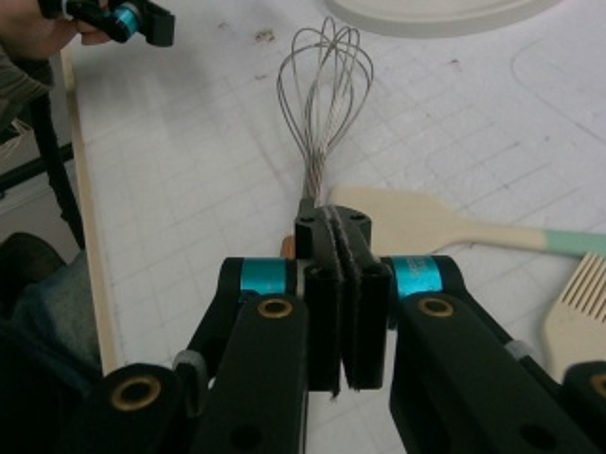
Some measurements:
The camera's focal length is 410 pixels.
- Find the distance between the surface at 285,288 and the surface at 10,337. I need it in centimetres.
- approx. 34.7 cm
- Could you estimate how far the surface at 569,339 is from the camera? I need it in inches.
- approx. 6.4 in
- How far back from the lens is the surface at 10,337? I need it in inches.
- approx. 12.8 in
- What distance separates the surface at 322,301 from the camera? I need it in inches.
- approx. 3.0 in
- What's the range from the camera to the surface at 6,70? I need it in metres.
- approx. 0.293 m
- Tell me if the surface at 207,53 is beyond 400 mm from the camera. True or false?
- false
